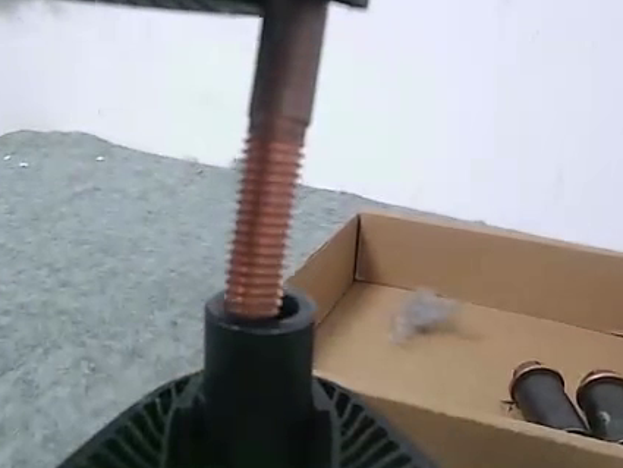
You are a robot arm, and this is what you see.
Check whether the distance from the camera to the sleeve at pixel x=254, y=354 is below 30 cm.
Yes
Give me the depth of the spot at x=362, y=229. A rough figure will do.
About 35 cm from the camera.
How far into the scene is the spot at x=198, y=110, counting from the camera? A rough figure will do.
60 cm, roughly.
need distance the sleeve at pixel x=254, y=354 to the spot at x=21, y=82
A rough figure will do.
~74 cm
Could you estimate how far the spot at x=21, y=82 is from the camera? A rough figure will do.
Roughly 74 cm.
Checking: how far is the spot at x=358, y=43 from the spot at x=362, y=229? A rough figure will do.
19 cm
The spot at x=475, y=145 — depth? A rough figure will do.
It's about 46 cm away.
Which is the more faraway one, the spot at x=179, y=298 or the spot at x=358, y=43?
The more distant is the spot at x=358, y=43.
